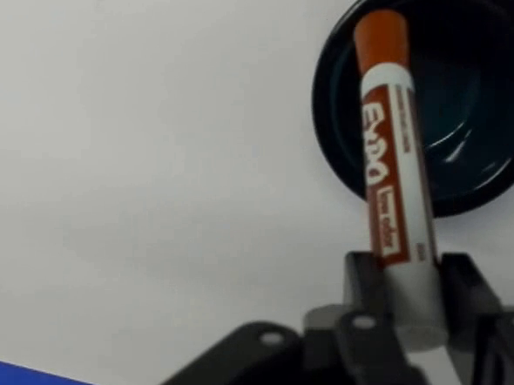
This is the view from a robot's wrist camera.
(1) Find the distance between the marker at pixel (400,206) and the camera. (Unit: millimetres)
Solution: 186 mm
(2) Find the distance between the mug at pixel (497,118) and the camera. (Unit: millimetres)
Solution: 308 mm
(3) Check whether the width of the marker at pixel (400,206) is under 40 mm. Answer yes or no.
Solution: yes
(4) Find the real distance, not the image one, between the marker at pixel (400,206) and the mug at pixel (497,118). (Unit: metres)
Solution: 0.147 m
